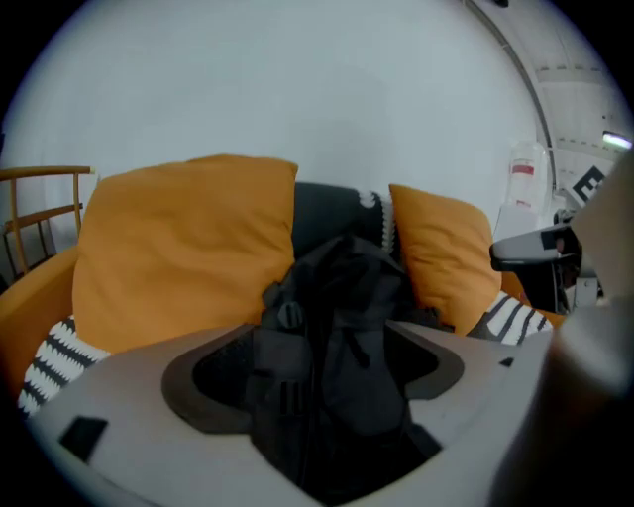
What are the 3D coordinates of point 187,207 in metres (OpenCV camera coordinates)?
(-0.189, -0.065, 0.171)

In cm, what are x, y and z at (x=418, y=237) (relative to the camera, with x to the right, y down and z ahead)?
(21.6, -3.3, 28.8)

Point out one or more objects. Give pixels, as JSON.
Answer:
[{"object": "wooden chair", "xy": [30, 214]}, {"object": "backpack", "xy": [347, 287]}]

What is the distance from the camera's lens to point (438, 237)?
0.907 feet

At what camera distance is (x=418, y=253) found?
0.938ft

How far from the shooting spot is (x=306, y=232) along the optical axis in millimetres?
330

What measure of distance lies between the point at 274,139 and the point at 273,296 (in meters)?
0.379

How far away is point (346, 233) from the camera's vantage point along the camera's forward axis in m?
0.350

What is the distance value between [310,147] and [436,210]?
35.1 cm

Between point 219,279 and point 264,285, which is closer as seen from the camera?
point 219,279

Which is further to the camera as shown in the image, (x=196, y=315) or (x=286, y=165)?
(x=286, y=165)

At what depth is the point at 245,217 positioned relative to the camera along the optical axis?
0.198 m

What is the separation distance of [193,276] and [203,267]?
0.056ft

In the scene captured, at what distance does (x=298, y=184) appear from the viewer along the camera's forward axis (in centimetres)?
34.2

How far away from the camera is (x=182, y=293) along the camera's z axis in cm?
14.4

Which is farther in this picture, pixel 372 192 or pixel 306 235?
pixel 372 192

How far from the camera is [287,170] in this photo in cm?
25.7
